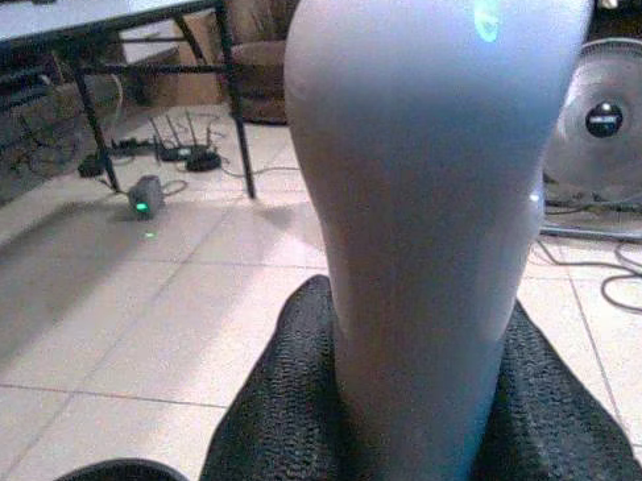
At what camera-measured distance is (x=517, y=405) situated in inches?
2.37

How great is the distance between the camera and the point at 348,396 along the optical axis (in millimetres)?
61

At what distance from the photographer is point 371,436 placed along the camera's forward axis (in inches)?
2.39

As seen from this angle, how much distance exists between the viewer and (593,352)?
0.99m

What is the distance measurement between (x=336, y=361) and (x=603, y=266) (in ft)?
4.45

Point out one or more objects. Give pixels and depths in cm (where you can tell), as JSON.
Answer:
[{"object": "fan", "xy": [620, 119], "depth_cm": 127.2}, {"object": "table", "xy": [59, 15]}]

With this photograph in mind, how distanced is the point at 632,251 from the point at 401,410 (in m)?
1.45

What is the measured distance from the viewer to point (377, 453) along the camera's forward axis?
0.201ft

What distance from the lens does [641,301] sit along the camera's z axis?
1111 millimetres

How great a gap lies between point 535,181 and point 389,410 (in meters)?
0.03

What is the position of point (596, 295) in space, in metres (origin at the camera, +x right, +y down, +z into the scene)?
(0.604, 0.122, 1.143)

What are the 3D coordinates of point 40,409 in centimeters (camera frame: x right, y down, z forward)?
(-50.9, 30.7, 99.3)

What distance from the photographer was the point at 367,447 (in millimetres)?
62

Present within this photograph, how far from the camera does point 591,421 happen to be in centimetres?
5.7

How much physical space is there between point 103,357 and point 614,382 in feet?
3.21
